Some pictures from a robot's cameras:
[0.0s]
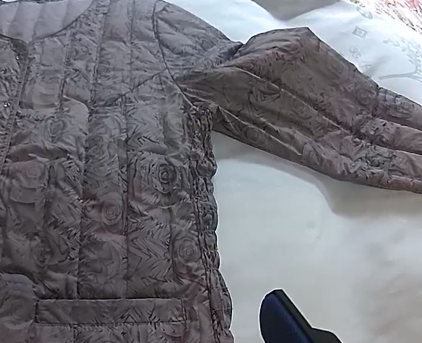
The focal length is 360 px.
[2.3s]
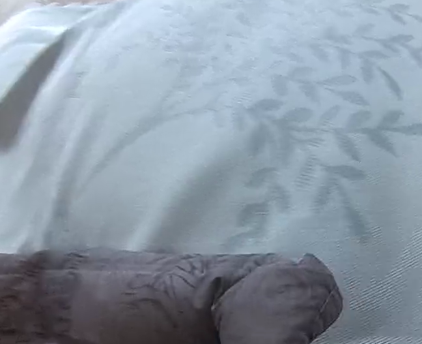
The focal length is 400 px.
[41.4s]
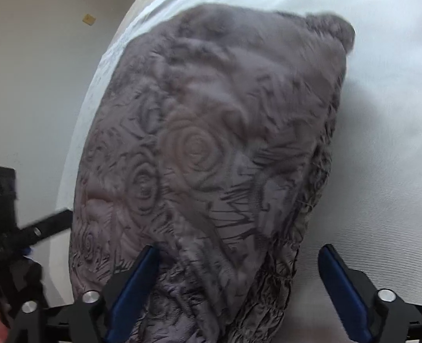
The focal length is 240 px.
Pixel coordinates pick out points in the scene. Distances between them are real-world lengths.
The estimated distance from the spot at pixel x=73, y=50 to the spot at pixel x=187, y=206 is 1666 mm.
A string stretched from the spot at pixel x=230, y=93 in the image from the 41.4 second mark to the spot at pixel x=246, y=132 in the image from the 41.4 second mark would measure 20 mm.
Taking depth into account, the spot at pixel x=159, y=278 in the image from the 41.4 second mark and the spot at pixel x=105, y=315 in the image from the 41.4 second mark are 37 mm apart.
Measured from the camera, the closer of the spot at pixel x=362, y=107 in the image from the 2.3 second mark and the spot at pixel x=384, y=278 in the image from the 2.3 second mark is the spot at pixel x=384, y=278 in the image from the 2.3 second mark.
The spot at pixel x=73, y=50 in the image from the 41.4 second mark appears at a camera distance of 1235 mm.
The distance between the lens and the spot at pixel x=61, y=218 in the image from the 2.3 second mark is 224 mm.
